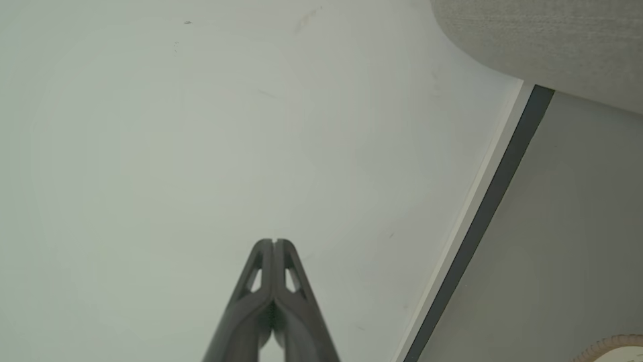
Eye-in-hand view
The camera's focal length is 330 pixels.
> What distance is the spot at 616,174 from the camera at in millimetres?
492 millimeters
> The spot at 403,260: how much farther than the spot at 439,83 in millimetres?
130 millimeters
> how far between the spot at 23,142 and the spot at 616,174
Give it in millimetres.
893 millimeters
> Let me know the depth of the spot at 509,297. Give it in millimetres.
633 millimeters
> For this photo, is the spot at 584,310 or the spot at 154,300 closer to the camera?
the spot at 584,310
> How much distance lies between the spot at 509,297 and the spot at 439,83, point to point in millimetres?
415 millimeters
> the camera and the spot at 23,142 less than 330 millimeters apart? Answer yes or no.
no
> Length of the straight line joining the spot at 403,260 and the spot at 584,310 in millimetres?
296 millimeters
